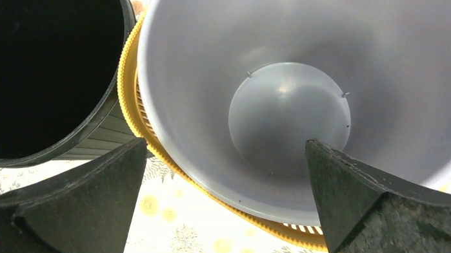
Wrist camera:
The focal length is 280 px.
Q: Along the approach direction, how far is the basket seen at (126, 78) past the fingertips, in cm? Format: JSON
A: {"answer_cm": 7.9}
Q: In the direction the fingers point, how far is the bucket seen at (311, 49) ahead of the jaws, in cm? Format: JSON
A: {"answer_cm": 25.1}
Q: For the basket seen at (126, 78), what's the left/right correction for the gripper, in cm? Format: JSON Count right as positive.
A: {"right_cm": -7.9}
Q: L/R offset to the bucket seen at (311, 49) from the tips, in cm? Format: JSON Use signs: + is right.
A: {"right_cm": 12.5}
